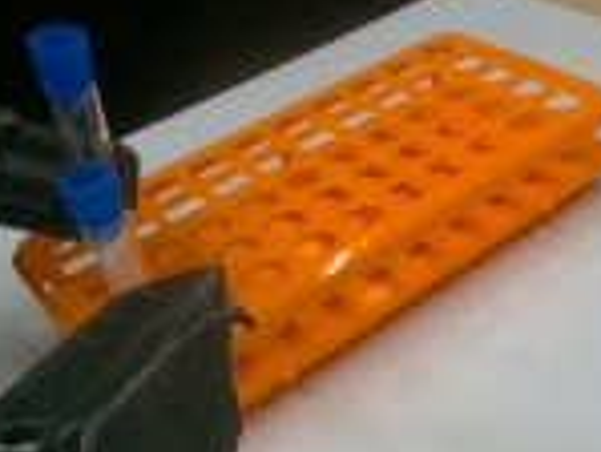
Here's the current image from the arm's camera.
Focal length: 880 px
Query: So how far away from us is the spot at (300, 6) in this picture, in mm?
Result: 1346 millimeters
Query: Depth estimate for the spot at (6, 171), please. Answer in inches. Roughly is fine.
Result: 12 inches
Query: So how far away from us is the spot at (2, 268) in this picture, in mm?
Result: 477 millimeters
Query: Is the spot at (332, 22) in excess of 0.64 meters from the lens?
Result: yes
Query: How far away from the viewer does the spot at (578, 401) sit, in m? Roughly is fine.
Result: 0.30 meters
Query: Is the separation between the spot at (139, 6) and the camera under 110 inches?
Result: yes
